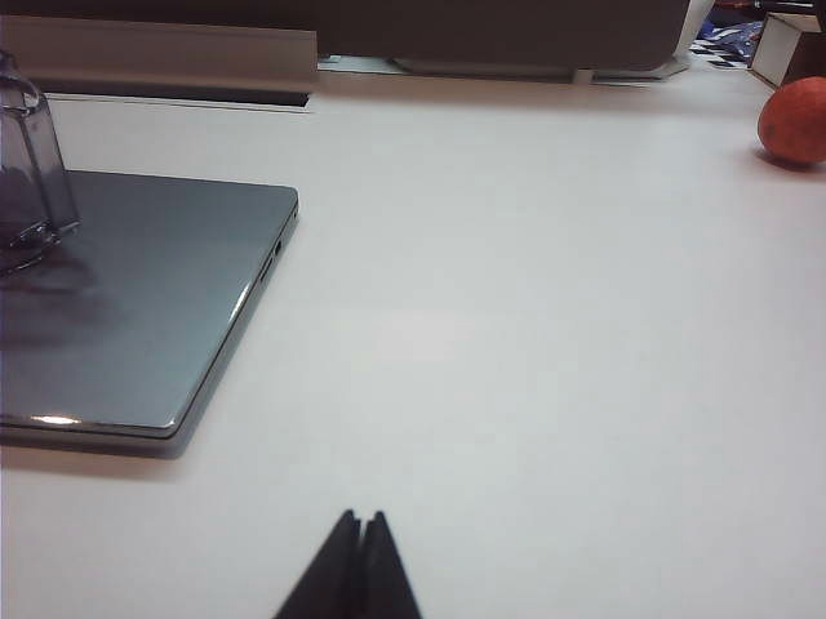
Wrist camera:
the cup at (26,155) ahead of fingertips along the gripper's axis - 20.9 cm.
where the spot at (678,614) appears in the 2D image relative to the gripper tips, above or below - Below.
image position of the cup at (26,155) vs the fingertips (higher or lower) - Higher.
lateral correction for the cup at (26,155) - Left.
